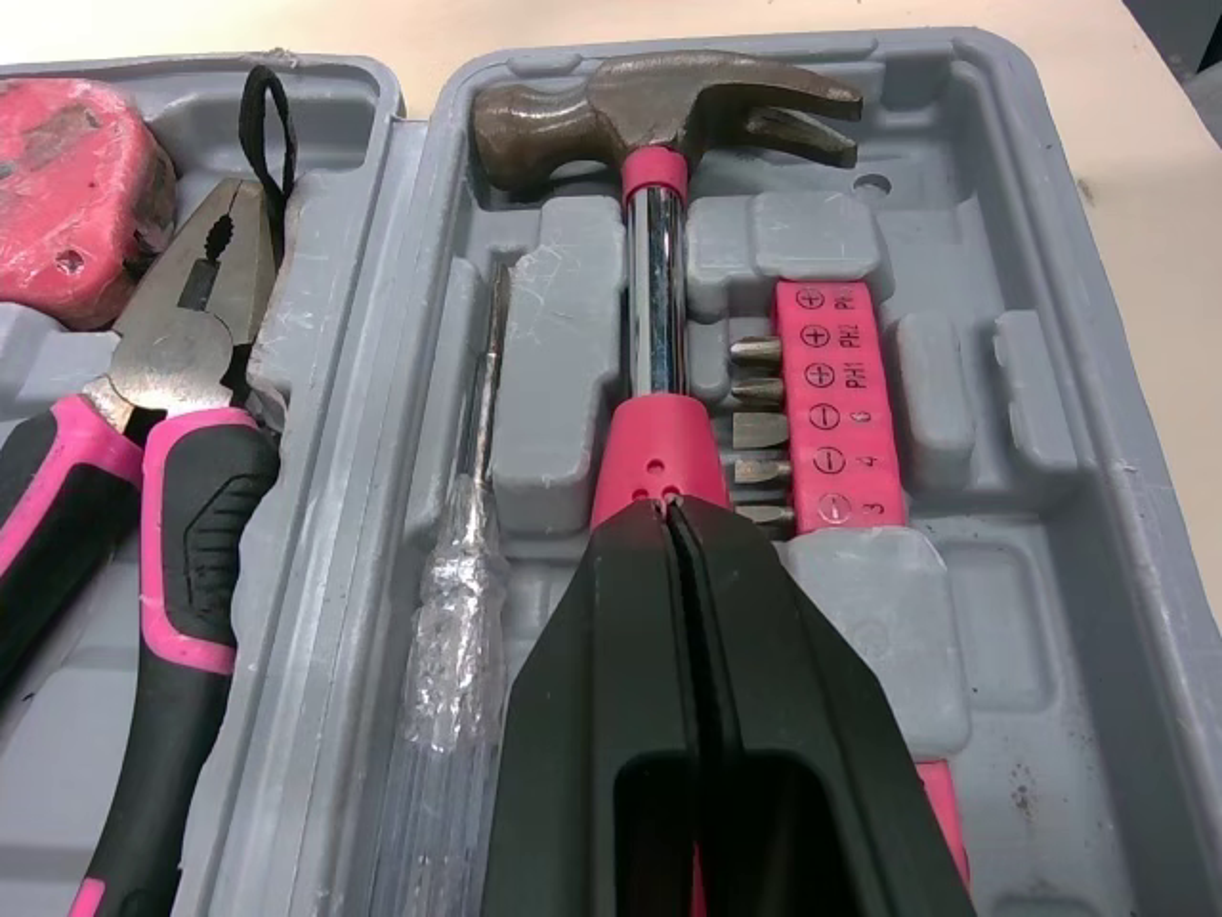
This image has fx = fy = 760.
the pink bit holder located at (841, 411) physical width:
1.6 cm
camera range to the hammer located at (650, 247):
13.2 cm
